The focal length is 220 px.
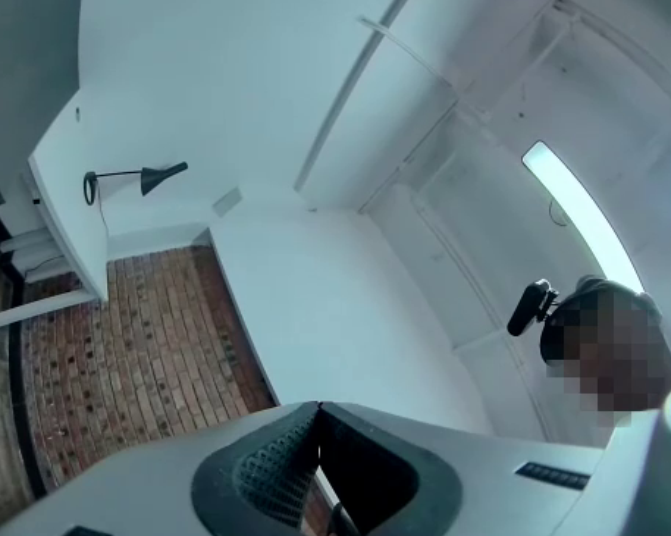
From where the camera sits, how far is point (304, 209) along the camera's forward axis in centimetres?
180.6

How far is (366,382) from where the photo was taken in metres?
1.211

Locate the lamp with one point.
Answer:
(140, 178)

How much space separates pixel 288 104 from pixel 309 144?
327 millimetres

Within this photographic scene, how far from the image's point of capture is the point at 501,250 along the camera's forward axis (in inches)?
60.89

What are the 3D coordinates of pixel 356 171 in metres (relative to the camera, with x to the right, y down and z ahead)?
(0.171, -0.784, 1.745)

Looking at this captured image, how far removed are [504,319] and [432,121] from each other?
1677mm

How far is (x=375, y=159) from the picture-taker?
173.0cm

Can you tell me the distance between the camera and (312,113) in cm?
120.3

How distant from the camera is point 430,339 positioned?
1.716 metres

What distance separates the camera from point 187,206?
1.226m

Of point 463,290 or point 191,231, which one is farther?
point 463,290

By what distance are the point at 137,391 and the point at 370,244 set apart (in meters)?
1.985

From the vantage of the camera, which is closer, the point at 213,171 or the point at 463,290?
the point at 213,171

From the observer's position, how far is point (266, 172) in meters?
1.394

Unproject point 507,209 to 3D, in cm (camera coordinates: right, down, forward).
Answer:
(129.6, -47.0, 146.6)

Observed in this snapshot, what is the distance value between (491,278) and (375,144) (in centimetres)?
138.1

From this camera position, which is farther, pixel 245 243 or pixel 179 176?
pixel 245 243
